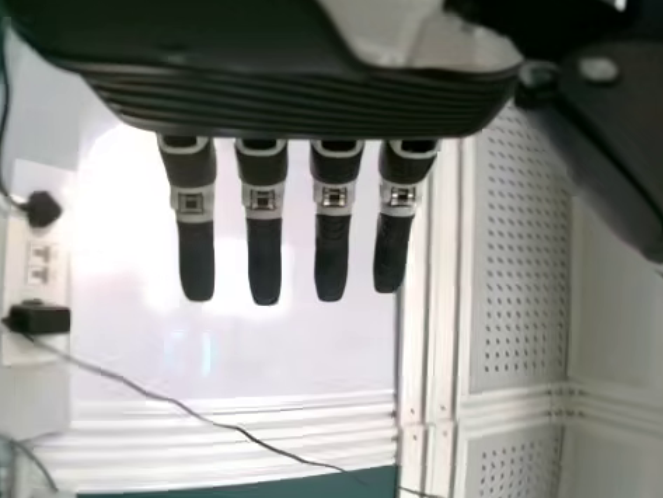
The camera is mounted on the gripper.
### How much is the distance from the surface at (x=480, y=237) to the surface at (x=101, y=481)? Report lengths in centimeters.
59.9 centimeters

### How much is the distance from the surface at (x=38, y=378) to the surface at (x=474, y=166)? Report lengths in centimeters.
63.7 centimeters

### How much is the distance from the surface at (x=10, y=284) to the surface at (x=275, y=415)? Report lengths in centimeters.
35.4 centimeters

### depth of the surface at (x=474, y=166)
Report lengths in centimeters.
78.9 centimeters

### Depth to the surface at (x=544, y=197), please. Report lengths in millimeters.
854 millimeters

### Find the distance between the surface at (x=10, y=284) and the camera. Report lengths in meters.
0.470 meters

